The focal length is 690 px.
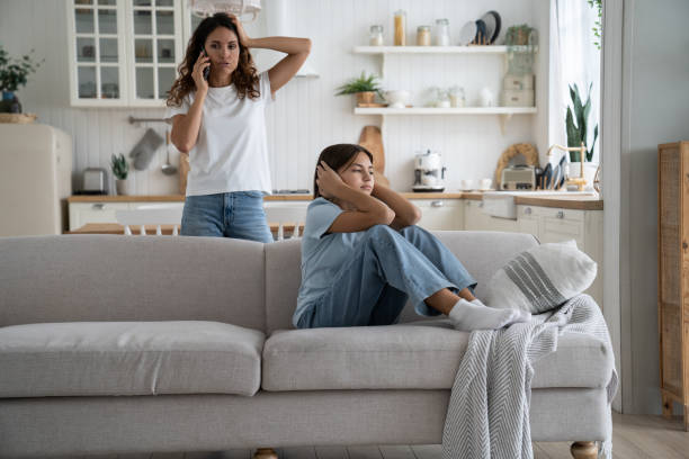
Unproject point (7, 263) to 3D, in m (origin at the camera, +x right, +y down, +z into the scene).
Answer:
(-1.15, 0.12, 2.36)

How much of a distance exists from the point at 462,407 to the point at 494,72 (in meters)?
4.10

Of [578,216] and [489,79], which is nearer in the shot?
[578,216]

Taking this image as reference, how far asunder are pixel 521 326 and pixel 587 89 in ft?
10.6

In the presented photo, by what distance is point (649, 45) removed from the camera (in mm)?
2629

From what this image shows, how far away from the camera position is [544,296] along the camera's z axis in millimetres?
2092

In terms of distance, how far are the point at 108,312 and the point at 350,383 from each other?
0.96m

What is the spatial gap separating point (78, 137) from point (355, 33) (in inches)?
90.4

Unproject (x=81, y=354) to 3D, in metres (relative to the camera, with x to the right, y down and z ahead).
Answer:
(-0.69, 0.33, 1.81)

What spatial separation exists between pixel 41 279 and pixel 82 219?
273 centimetres

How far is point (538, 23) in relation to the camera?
5.30 meters

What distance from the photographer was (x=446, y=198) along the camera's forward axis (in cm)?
497

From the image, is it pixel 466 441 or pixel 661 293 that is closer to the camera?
pixel 466 441

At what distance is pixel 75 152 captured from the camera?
536 cm

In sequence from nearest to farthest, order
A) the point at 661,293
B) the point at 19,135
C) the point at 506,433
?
the point at 506,433 → the point at 661,293 → the point at 19,135

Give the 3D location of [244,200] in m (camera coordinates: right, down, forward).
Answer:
(-0.35, -0.10, 2.41)

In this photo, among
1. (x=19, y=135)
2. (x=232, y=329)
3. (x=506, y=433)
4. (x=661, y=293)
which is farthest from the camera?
(x=19, y=135)

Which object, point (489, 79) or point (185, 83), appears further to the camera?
point (489, 79)

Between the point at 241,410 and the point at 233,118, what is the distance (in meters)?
1.05

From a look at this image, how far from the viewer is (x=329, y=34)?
5.39 meters

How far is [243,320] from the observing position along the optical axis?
2367 millimetres

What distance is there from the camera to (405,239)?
219 cm

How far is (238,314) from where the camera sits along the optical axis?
7.77ft
